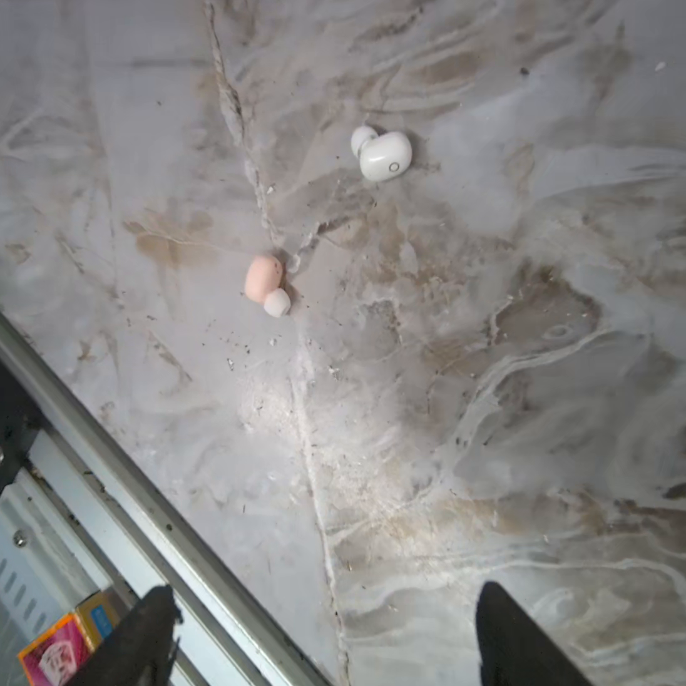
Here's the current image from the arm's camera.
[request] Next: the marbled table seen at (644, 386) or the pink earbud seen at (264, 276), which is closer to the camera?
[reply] The marbled table
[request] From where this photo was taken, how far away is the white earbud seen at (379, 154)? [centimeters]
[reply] Roughly 16.9 centimeters
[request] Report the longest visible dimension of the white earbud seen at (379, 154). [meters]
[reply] Roughly 0.026 meters
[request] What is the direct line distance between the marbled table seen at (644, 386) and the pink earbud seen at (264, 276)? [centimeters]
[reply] Roughly 15.5 centimeters
